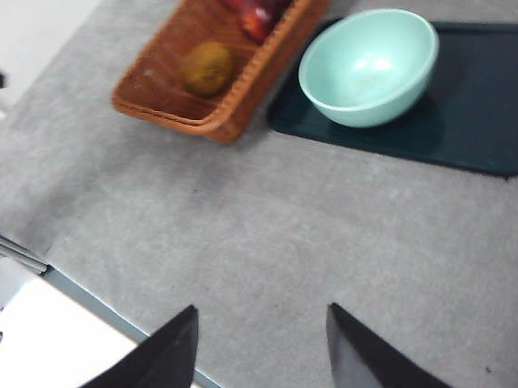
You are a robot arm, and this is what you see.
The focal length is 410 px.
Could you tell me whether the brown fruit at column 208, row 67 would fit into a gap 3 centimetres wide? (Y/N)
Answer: N
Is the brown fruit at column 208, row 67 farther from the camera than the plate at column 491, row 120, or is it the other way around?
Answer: brown fruit
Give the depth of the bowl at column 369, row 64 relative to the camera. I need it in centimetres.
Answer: 42.5
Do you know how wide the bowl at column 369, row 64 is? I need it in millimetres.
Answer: 119
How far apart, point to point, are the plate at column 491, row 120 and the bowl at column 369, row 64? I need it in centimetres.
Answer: 13.3
